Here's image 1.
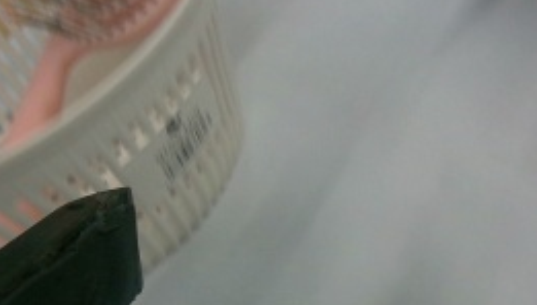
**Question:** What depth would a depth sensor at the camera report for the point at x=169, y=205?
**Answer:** The depth of the point at x=169, y=205 is 18.7 centimetres.

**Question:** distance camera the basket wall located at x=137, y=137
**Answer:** The basket wall located at x=137, y=137 sits 15.5 centimetres from the camera.

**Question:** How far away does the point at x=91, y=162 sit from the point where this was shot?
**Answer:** The distance between the lens and the point at x=91, y=162 is 14.3 centimetres.

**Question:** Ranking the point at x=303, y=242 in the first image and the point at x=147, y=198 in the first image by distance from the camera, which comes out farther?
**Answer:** Looking at the point at x=303, y=242 in the first image and the point at x=147, y=198 in the first image, the one further back is the point at x=303, y=242 in the first image.

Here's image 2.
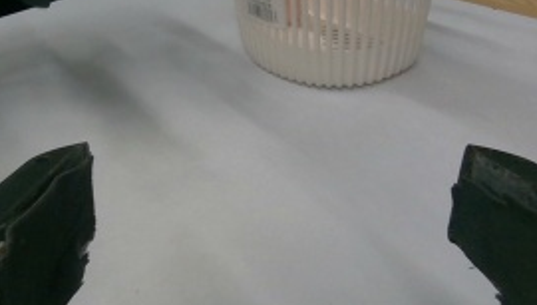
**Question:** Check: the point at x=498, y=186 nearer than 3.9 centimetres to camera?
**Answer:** no

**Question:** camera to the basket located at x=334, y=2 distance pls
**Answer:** The depth of the basket located at x=334, y=2 is 26.9 centimetres.

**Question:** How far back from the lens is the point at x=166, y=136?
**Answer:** The distance between the lens and the point at x=166, y=136 is 28.5 centimetres.

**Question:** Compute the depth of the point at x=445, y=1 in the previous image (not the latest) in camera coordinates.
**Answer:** The range from the camera to the point at x=445, y=1 in the previous image (not the latest) is 29.2 centimetres.

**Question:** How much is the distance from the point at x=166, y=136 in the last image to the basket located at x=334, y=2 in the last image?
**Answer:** The Euclidean distance from the point at x=166, y=136 in the last image to the basket located at x=334, y=2 in the last image measures 13.7 centimetres.

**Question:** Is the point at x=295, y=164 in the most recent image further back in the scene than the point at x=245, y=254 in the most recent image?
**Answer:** yes

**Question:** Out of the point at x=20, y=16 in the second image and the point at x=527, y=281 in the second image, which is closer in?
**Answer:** For the point at x=20, y=16 in the second image versus the point at x=527, y=281 in the second image, closer to the camera is the point at x=527, y=281 in the second image.

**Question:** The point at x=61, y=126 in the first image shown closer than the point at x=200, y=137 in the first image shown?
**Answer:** yes

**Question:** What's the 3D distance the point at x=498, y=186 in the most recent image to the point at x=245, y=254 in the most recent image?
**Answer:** Measured point to point, the point at x=498, y=186 in the most recent image and the point at x=245, y=254 in the most recent image are 14.6 centimetres apart.

